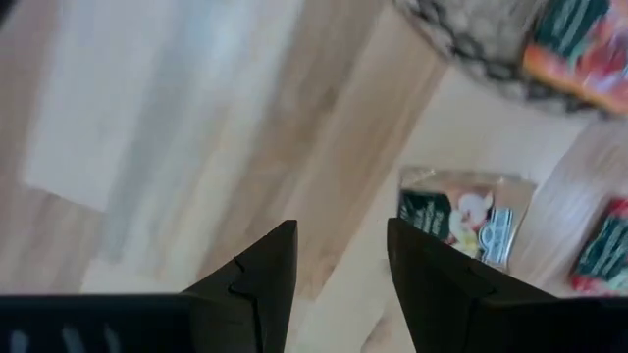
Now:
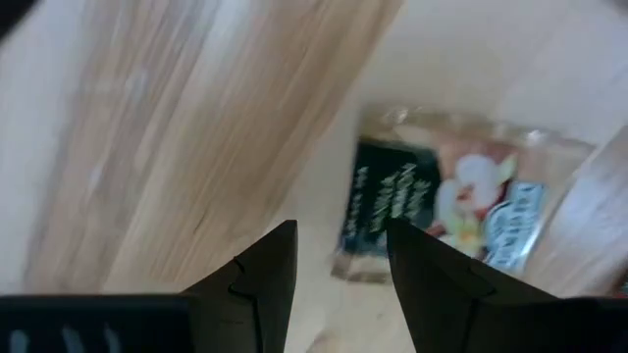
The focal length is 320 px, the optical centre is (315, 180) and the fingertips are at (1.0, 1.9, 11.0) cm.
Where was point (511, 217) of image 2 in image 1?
[495, 229]
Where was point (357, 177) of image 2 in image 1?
[401, 212]
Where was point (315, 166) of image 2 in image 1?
[376, 207]
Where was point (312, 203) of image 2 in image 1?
[375, 231]
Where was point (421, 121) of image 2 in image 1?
[435, 177]
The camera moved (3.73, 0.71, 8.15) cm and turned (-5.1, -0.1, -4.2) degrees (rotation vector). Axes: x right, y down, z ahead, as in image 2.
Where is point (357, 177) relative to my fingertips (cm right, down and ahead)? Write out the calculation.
In image 1: (401, 212)
Lens distortion: small
Corrected for the turn = (401, 212) rotated by (5.1, 0.1, 4.2) degrees = (400, 190)
Parallax in x = 400 - 357 = 43 px
Pixels from centre = 400 - 315 = 85 px
Depth = (focal length × move right - pixels from centre × move ahead) / parallax = (320 × 3.73 - 85 × 8.15) / 43 = (1193.6 - 692.75) / 43 = 500.85 / 43 = 11.6 cm
Right of the camera = (x - centre x) × depth / focal length = (357 - 315) × 11.6 / 320 = 1.5 cm
Down from the camera = (y - centre y) × depth / focal length = (177 - 180) × 11.6 / 320 = -0.1 cm
Offset = (right, down, depth) - fingertips = (1.5, -0.1, 11.6) - (1.0, 1.9, 11.0) = (0.5, -2.0, 0.6) cm
Between the fingers? maybe
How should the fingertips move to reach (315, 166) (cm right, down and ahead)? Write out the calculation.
In image 1: (376, 207)
Lens distortion: small
Corrected for the turn = (376, 207) rotated by (5.1, 0.1, 4.2) degrees = (375, 183)
Parallax in x = 375 - 315 = 60 px
Pixels from centre = 375 - 315 = 60 px
Depth = (focal length × move right - pixels from centre × move ahead) / parallax = (320 × 3.73 - 60 × 8.15) / 60 = (1193.6 - 489) / 60 = 704.6 / 60 = 11.7 cm
Right of the camera = (x - centre x) × depth / focal length = (315 - 315) × 11.7 / 320 = 0.0 cm
Down from the camera = (y - centre y) × depth / focal length = (166 - 180) × 11.7 / 320 = -0.5 cm
Offset = (right, down, depth) - fingertips = (0.0, -0.5, 11.7) - (1.0, 1.9, 11.0) = (-1.0, -2.4, 0.7) cm
Between the fingers? no
